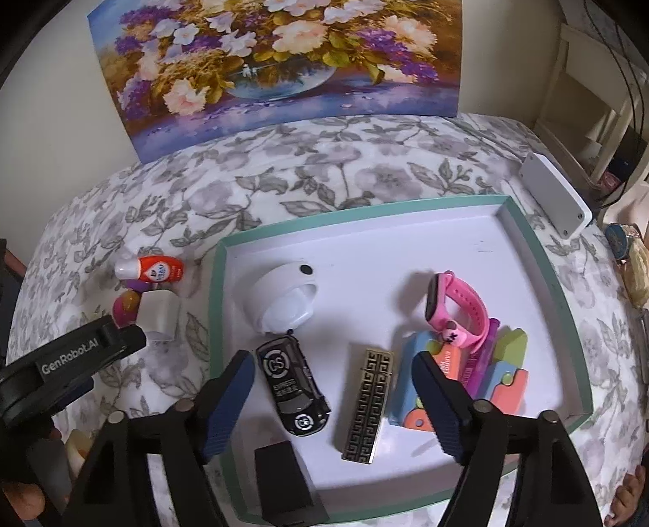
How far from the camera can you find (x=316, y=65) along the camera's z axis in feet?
0.975

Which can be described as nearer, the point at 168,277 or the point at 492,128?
the point at 168,277

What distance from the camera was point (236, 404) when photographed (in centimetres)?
8.5

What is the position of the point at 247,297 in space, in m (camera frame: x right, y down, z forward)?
(-0.053, 0.023, 0.172)

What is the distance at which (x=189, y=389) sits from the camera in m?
0.181

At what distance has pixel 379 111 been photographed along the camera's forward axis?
0.354m

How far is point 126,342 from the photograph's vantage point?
12.7cm

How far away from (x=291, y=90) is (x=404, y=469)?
18.46 inches

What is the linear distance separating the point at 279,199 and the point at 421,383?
239mm

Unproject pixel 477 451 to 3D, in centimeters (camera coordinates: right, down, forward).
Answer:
(4.1, 5.0, 4.6)

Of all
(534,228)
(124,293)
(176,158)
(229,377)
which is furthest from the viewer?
(176,158)

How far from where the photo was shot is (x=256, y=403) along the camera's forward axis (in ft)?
0.557

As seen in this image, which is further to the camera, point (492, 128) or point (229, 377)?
point (492, 128)

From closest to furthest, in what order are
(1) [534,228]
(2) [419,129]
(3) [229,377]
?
1. (3) [229,377]
2. (1) [534,228]
3. (2) [419,129]

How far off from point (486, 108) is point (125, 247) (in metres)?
0.661

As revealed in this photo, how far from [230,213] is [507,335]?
0.300m

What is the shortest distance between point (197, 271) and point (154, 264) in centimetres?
4.8

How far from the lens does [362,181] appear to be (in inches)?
10.89

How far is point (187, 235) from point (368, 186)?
213 mm

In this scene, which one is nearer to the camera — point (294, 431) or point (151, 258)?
point (294, 431)

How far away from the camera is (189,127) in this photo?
1.176 feet

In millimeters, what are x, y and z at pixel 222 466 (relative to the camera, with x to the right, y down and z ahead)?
(-80, 152, 140)

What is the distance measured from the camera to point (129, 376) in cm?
18.9
